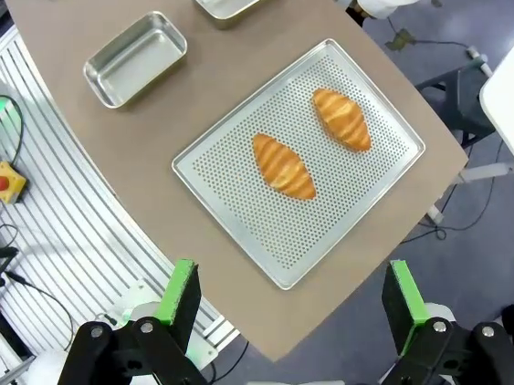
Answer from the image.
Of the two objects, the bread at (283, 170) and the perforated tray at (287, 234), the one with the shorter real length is the bread.
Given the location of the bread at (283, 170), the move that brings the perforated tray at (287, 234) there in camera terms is 5 millimeters to the left, 114 millimeters up and 34 millimeters back.
